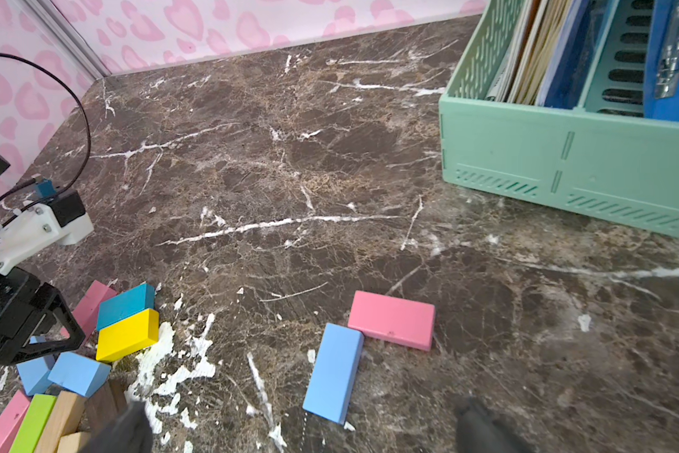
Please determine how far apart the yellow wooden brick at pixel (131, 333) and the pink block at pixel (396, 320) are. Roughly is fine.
about 254 mm
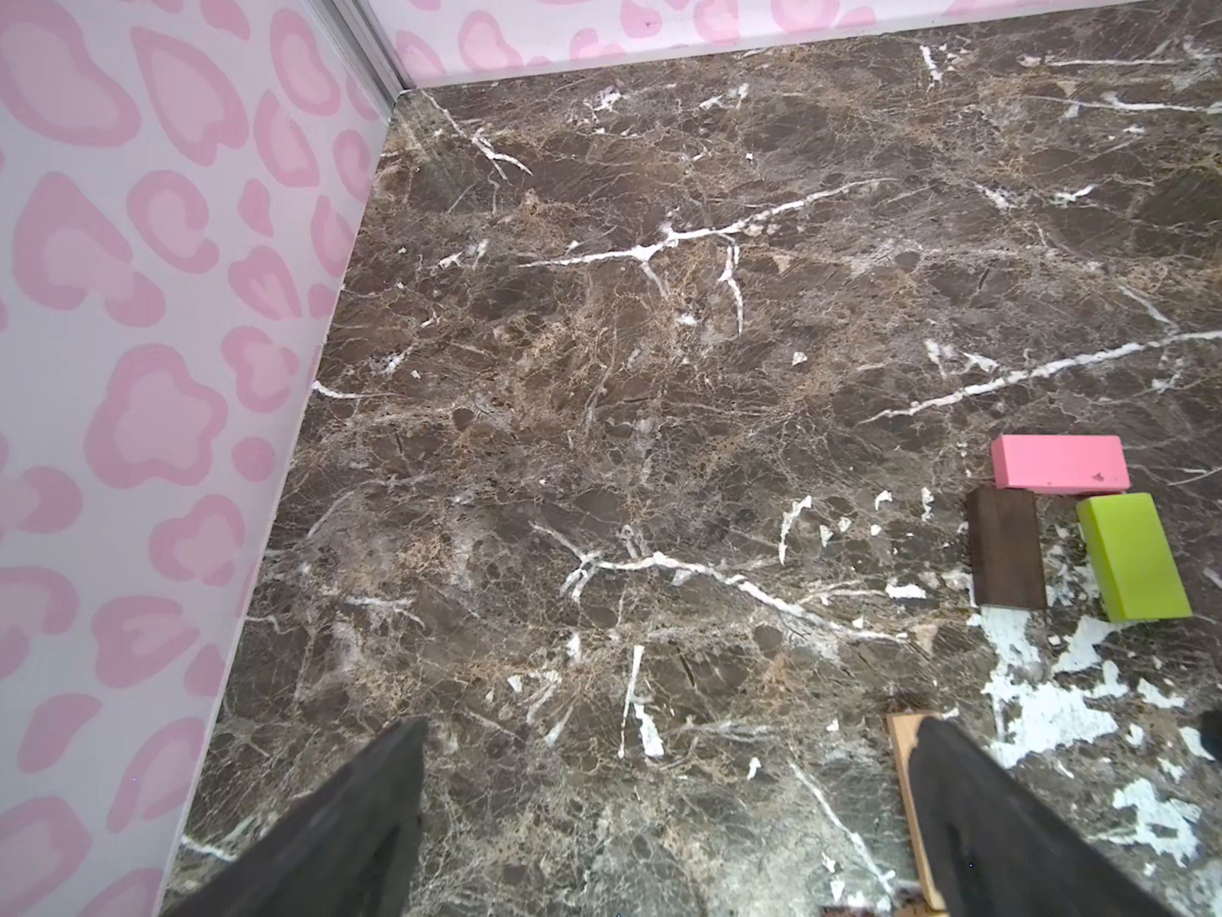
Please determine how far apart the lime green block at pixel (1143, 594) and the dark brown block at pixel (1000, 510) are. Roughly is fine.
about 72 mm
